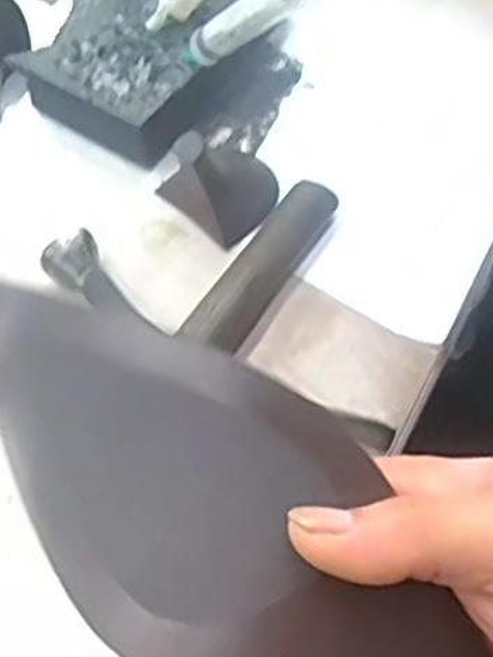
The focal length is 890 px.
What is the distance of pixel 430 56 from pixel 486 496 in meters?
0.38

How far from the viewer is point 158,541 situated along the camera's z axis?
0.788 ft

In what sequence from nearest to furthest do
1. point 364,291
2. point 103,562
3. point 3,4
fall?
point 103,562 → point 3,4 → point 364,291

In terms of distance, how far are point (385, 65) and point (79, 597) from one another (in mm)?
435

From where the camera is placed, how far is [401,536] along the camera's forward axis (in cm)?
22.7

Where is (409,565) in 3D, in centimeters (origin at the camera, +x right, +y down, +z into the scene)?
(4.1, 6.0, 22.6)

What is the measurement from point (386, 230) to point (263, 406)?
37.5cm

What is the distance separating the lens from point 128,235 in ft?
1.42

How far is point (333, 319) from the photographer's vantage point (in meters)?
0.41

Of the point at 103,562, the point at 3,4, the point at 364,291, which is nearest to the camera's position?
the point at 103,562

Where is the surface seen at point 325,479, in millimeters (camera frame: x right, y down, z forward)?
(22, 42, 250)

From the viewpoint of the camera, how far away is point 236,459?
9.86 inches

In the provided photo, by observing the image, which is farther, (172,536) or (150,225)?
(150,225)

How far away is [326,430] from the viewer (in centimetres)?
25.5

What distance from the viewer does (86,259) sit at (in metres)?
0.40

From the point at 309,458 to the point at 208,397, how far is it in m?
0.03

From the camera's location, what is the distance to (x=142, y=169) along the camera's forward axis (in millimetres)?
450

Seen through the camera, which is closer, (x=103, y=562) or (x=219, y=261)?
(x=103, y=562)

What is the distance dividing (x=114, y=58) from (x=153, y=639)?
0.31 m

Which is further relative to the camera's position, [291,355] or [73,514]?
[291,355]

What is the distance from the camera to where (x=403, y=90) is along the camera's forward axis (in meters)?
0.57

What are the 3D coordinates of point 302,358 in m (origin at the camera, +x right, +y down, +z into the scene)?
(0.025, 0.014, 0.406)

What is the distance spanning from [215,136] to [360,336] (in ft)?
0.44
